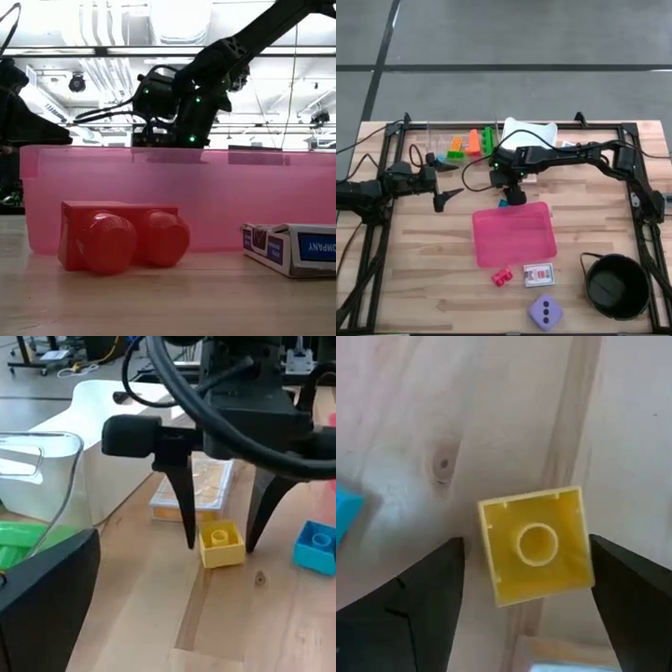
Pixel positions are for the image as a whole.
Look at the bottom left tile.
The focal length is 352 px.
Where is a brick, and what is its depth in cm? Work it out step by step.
Pixel: (219, 544)
Endpoints: (218, 518), (224, 567)
Apparent span = sqrt((224 - 218)^2 + (567 - 518)^2) = 49 px
Actual span ≈ 3.8 cm
Distance = focal length * actual span / apparent span = 352 * 3.8 / 49 = 27.3 cm
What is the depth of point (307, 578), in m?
0.260
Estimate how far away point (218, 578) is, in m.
0.266
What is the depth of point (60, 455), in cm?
26.3
